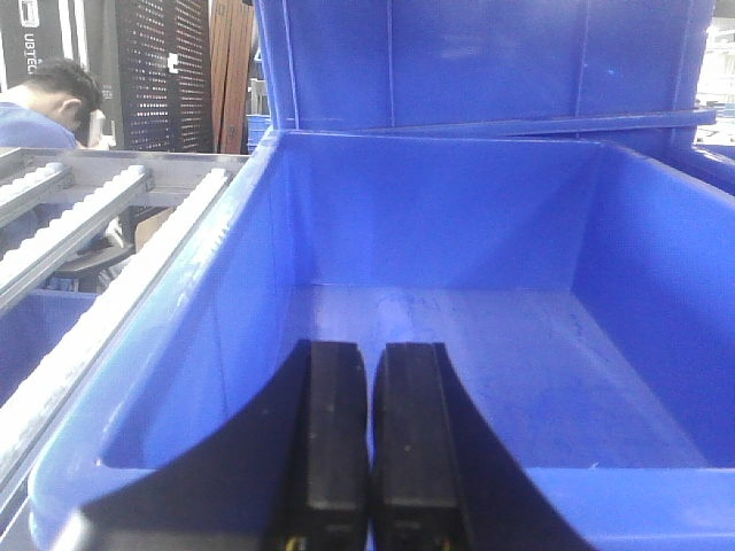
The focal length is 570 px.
From where this photo was taken, how far away is the spot at pixel 597,424 (mm)? No need to be exact. 424 millimeters.
how far between the spot at pixel 55,186 and the spot at pixel 597,424
(in mm) No need to be exact. 938 millimeters.
Ranking the spot at pixel 694,420 and the spot at pixel 55,186 by distance from the camera, which comes out farther? The spot at pixel 55,186.
How much greater is the camera distance to the spot at pixel 682,22 than to the spot at pixel 527,401 (mm)? No need to be exact. 112 millimeters.
Check whether the distance from the camera to the spot at pixel 602,177 exceeds 800 millimeters. No.
